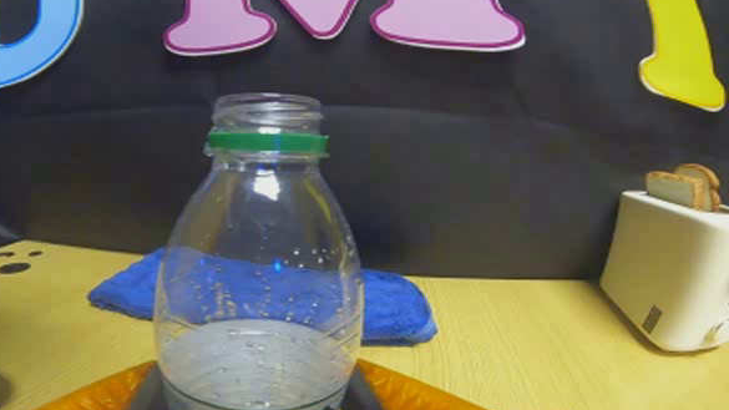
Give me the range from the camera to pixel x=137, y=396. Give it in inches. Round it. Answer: 4
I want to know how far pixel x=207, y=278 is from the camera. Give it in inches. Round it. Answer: 4
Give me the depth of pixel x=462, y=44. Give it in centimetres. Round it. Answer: 51
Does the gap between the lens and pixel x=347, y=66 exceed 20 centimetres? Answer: Yes
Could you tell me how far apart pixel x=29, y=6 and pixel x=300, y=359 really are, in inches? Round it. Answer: 30
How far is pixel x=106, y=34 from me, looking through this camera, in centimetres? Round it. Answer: 49
